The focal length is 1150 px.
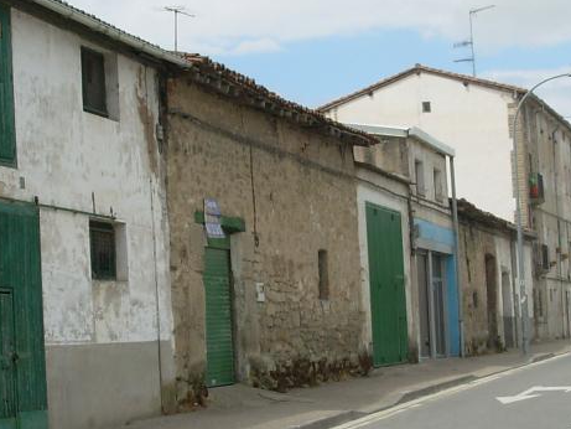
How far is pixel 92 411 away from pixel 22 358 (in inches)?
63.7

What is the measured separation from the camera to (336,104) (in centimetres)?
4529

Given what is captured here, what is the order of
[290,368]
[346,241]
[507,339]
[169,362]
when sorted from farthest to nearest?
1. [507,339]
2. [346,241]
3. [290,368]
4. [169,362]

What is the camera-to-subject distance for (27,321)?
538 inches

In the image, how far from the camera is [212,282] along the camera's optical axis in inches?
734

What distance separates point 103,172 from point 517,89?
104ft

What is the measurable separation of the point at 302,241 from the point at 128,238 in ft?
22.9

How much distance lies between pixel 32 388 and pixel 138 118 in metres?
4.56

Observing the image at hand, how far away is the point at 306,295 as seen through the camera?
22.3 metres

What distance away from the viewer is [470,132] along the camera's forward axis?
4571 centimetres

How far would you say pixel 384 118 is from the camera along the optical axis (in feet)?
149

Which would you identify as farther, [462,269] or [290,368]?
[462,269]

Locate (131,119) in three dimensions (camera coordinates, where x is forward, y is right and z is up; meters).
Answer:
(16.36, -2.14, 1.32)

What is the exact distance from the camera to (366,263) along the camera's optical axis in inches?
1030

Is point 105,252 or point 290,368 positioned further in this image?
point 290,368

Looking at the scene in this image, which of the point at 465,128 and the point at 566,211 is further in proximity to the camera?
the point at 566,211

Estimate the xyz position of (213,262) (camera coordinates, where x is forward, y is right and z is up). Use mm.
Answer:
(18763, -1161, -777)

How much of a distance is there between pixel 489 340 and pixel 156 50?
77.3ft

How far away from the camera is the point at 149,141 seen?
16.7 m

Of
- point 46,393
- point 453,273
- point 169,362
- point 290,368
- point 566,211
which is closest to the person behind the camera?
point 46,393

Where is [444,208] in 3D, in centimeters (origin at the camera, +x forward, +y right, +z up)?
(3371, 466, 16)

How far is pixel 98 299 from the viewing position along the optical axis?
1512cm

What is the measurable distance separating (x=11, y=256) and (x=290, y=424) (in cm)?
412
